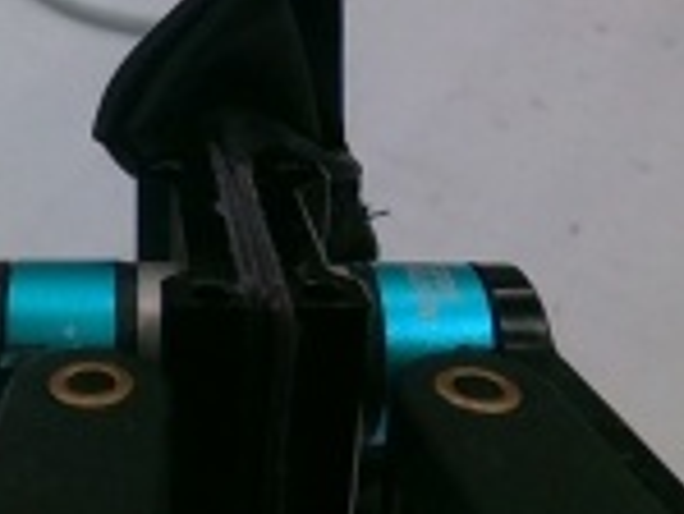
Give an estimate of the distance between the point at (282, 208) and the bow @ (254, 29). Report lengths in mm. Straight line: 25mm.
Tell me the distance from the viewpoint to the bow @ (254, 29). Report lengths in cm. Its depth is about 11.1cm.
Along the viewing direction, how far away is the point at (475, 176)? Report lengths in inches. It's roughly 11.1in from the lens.
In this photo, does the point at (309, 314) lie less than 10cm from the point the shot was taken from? yes
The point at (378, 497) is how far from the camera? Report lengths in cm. Its depth is about 8.7cm.
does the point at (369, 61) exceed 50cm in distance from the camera no
